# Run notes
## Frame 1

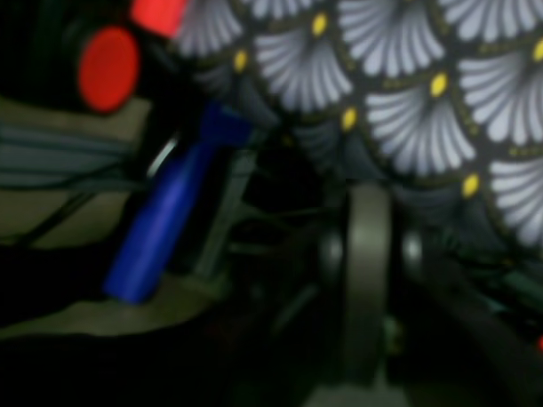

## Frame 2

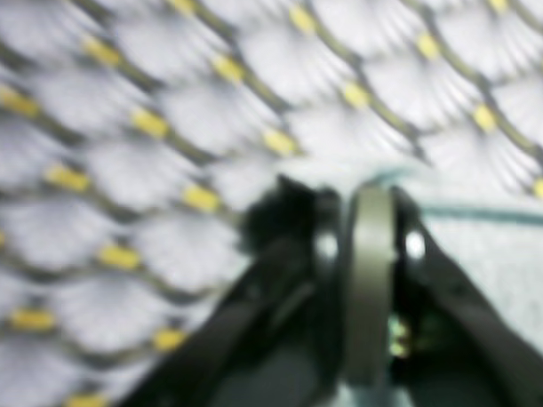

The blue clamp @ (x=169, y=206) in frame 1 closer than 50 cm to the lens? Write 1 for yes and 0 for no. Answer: 1
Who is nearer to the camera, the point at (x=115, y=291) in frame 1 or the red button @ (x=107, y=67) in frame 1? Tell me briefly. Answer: The red button @ (x=107, y=67) in frame 1 sits closer.
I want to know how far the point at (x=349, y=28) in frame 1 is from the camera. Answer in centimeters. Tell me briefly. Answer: Roughly 14.2 cm.
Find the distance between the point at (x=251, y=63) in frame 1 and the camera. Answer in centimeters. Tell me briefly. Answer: Somewhere near 15.4 cm.
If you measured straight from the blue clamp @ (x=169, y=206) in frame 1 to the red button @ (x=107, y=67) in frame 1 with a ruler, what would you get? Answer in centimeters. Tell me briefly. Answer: ~9.5 cm
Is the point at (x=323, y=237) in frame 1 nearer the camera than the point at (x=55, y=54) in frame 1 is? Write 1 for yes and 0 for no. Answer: 1
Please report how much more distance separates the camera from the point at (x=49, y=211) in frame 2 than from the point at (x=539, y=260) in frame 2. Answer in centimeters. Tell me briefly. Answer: It's 2.8 cm deeper.
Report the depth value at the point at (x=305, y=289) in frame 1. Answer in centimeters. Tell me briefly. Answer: It's 9.1 cm away.
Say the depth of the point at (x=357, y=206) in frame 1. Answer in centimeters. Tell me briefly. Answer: Estimated at 10.1 cm.
